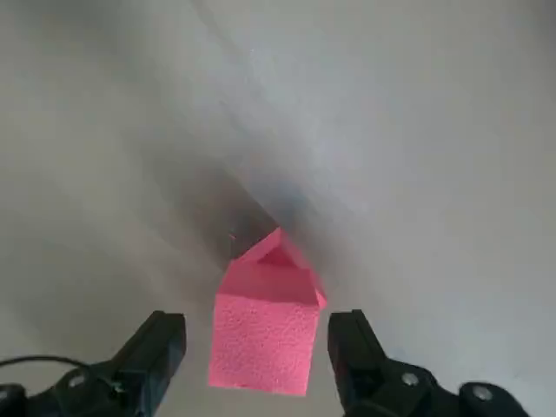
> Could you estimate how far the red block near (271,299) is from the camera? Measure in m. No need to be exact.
0.19
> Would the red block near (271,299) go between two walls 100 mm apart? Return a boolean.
True
